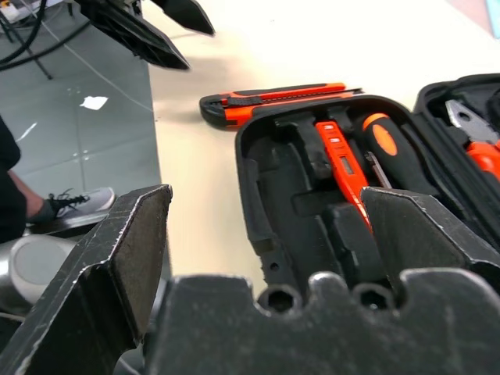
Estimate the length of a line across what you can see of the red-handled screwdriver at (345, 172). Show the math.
Actual size ≈ 2.1 cm
Opposite edges: (335, 178), (360, 166)
Size in the image = √((360 − 335)² + (178 − 166)²) = 28 px
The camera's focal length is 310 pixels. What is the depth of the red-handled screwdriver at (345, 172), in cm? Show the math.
Distance = focal length × actual size ÷ size in the image = 310 × 2.1 ÷ 28 = 23.2 cm
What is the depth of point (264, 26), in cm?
37.4
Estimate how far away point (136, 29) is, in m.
0.26
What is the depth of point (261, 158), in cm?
24.4
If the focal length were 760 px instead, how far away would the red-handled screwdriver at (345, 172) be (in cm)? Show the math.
Distance = focal length × actual size ÷ size in the image = 760 × 2.1 ÷ 28 = 57.0 cm
